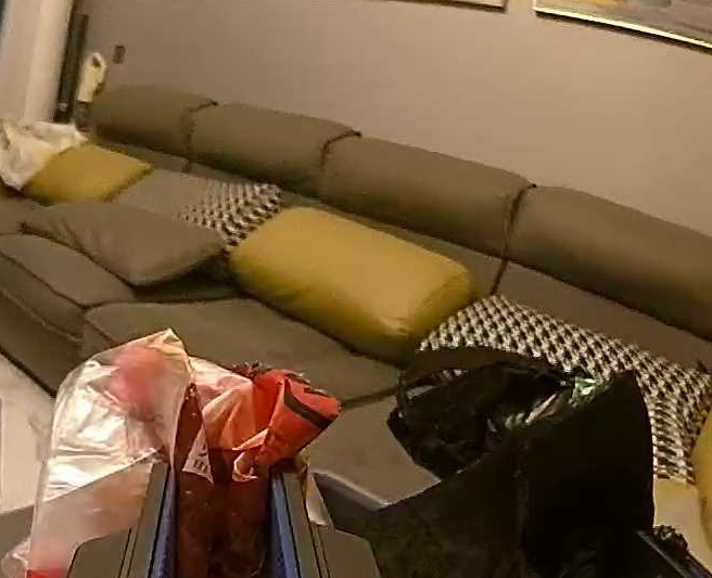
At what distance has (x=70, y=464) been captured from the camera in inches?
4.37

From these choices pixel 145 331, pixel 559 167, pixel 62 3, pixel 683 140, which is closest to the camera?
pixel 145 331

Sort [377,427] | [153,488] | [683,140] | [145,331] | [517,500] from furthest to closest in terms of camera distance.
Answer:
1. [683,140]
2. [145,331]
3. [377,427]
4. [517,500]
5. [153,488]

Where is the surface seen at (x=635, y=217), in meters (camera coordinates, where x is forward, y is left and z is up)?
(1.613, -0.735, 0.188)

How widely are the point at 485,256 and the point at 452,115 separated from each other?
502 millimetres

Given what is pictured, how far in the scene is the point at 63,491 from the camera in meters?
0.108

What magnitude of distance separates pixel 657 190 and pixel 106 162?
188.3 cm

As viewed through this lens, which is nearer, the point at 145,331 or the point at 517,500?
the point at 517,500

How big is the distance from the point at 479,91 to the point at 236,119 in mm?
871

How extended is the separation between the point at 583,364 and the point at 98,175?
5.810ft

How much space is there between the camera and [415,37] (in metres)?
2.045

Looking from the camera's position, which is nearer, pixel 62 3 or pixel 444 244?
pixel 444 244

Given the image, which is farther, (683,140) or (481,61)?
(481,61)

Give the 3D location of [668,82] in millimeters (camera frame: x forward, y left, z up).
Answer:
(1624, -881, 562)

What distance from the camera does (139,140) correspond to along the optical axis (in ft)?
8.266

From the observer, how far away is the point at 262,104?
7.959ft

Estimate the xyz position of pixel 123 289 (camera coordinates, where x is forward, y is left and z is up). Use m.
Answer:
(1.625, 0.594, 0.003)

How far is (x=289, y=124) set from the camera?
217.4 centimetres

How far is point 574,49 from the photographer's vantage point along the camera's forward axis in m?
1.766

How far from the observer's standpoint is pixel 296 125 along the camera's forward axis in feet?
7.093

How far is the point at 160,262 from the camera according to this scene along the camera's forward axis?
1711mm

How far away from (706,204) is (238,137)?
1.523m

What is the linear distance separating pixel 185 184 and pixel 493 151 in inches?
39.75
